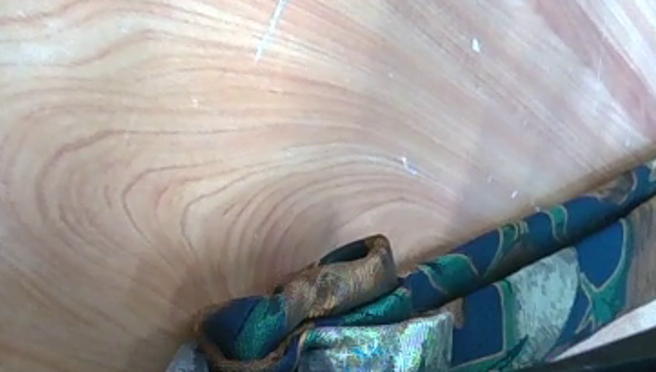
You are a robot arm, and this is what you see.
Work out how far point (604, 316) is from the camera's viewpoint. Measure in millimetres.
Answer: The camera is 260 mm from point (604, 316).
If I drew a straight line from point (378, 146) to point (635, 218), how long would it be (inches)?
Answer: roughly 5.1 in
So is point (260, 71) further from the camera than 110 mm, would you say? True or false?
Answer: true
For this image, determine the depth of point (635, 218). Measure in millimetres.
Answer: It's about 277 mm away.
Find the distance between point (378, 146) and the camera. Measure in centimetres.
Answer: About 18.7 cm from the camera.
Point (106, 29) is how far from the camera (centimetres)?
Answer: It's roughly 13.2 cm from the lens.
